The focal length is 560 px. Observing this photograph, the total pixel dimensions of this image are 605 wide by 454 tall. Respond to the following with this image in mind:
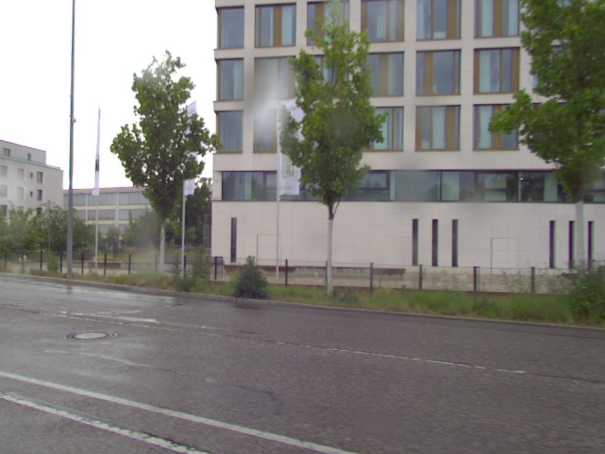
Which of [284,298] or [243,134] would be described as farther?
[243,134]

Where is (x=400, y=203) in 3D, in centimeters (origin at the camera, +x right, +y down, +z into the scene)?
(574, -138, 3533)

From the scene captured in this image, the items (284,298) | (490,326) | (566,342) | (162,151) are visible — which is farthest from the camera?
(162,151)

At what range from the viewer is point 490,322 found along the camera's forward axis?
9.80 meters

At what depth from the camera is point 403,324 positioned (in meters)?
10.0

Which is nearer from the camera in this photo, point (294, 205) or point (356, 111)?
point (356, 111)

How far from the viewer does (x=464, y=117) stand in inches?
1393

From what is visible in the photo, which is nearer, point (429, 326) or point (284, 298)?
point (429, 326)

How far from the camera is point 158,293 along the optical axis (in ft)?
44.9

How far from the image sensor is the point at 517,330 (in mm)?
9975

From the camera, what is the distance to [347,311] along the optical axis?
36.0 feet

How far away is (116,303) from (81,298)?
1439 mm

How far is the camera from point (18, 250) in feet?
121

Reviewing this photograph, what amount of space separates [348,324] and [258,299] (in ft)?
6.50

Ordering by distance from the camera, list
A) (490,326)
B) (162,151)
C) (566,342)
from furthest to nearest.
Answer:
1. (162,151)
2. (566,342)
3. (490,326)

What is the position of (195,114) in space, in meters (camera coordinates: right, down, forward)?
(-2.99, -3.05, 15.40)

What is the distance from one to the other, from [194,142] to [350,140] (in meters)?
5.27

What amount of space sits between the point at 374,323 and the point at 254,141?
26.9 metres

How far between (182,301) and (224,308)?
84.8 inches

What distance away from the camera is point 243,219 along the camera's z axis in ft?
115

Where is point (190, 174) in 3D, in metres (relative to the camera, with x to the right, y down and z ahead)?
(-3.22, -1.47, 15.83)

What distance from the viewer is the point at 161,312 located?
10.5 metres

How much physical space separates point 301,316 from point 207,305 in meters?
2.80
